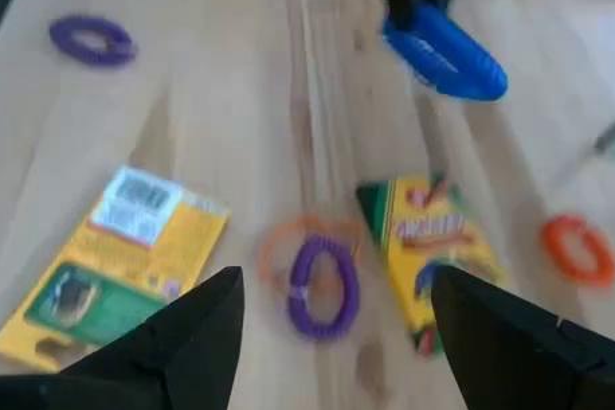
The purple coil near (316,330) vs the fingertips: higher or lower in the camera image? The purple coil near (316,330) is lower in the camera image.
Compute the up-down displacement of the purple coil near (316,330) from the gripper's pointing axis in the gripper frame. That's 90 mm down, gripper frame.
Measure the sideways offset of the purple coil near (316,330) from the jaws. Approximately 6 mm left.
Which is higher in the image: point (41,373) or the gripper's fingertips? The gripper's fingertips are higher in the image.
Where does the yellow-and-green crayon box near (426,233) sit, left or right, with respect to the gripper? Looks like right.
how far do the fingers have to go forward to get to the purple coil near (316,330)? About 99 mm.
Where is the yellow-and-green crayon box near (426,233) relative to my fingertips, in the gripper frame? It's 65 mm right, 60 mm down and 158 mm forward.
